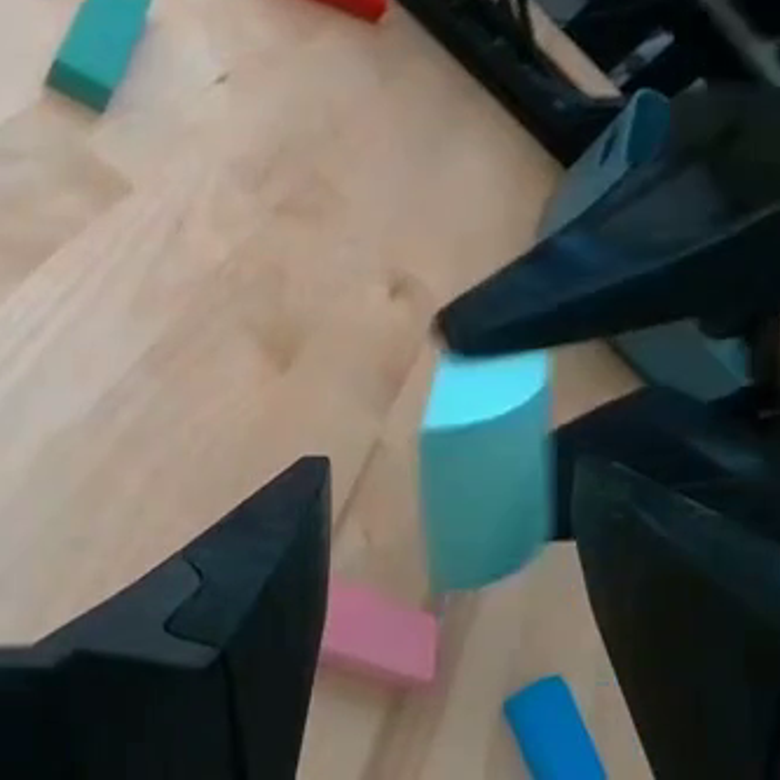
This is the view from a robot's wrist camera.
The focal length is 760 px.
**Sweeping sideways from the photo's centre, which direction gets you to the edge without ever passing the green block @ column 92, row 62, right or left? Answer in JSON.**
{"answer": "right"}

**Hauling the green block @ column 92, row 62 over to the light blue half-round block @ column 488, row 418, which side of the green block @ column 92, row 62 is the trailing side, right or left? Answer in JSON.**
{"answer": "left"}

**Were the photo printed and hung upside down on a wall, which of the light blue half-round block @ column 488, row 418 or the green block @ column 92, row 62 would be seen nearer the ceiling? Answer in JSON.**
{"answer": "the light blue half-round block"}

